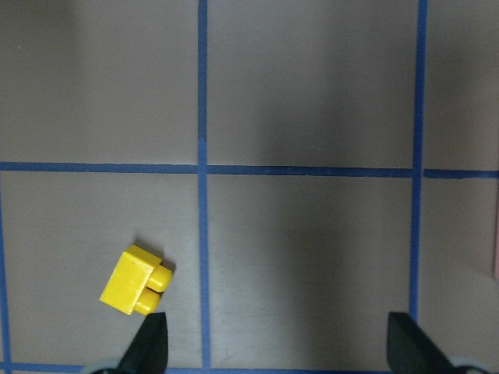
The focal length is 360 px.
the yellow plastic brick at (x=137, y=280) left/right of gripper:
Left.
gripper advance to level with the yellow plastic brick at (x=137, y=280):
8.7 in.
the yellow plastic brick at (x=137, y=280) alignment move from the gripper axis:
Left by 5.4 in and down by 2.6 in.
